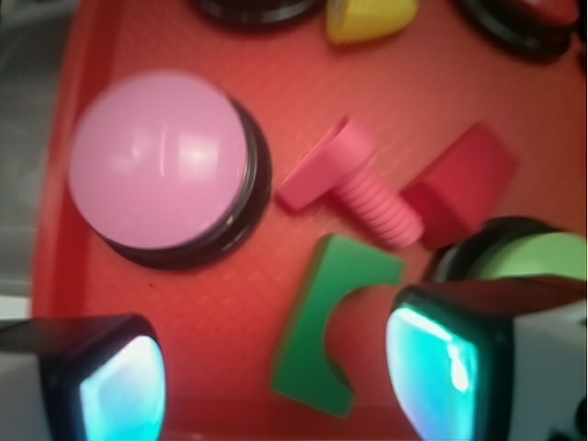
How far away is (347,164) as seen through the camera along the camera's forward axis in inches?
3.95

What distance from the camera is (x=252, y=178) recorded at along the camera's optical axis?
0.392 feet

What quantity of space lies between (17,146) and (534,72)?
0.942 feet

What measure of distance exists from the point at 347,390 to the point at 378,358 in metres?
0.03

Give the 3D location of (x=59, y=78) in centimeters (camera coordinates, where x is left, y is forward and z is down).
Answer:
(12.3, 15.8, -8.2)

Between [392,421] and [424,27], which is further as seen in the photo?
[424,27]

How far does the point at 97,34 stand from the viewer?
0.14m

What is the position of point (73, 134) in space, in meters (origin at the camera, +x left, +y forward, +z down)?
(0.094, 0.132, -0.041)

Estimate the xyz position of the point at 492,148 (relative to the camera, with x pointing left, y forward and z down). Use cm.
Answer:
(-10.0, 13.6, -3.6)

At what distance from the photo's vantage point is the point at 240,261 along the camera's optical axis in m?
0.14

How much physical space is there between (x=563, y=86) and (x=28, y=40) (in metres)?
0.31

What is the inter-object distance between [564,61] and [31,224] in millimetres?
309

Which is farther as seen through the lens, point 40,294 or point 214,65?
point 214,65

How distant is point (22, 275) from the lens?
0.471ft

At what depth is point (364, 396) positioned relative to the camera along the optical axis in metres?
0.13

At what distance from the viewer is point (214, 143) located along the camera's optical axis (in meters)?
0.11

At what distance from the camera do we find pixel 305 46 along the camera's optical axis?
152 mm

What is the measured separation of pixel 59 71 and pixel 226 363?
181mm

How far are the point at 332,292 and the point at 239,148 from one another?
0.204ft

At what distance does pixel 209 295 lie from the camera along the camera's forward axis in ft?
0.45
